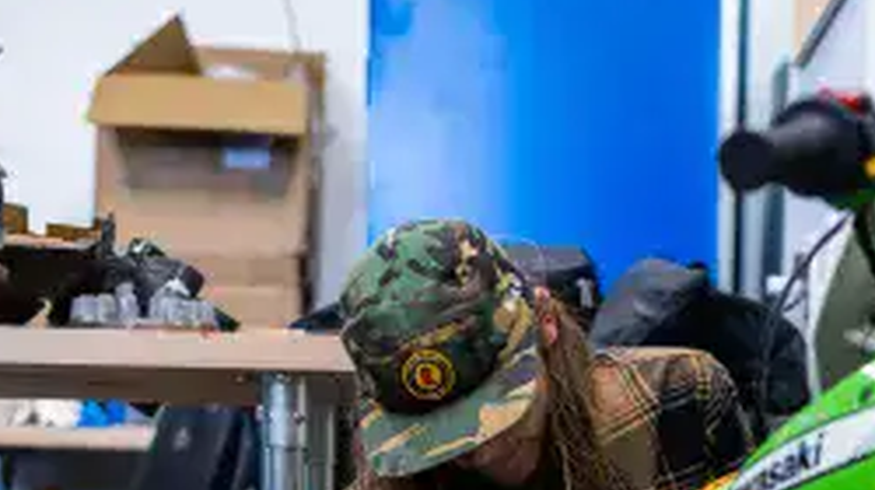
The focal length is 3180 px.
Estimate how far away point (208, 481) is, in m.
5.680
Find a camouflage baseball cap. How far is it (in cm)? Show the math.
Position in the image: (439, 344)
Edges: (432, 467), (442, 222)
Size in pixels = √((442 − 432)² + (467 − 222)²) = 245 px
Physical size ≈ 25.4 cm
Distance from the camera = focal length × physical size ÷ size in pixels = 3180 × 25.4 ÷ 245 = 329.7 cm
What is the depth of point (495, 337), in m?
3.322
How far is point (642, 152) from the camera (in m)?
6.379
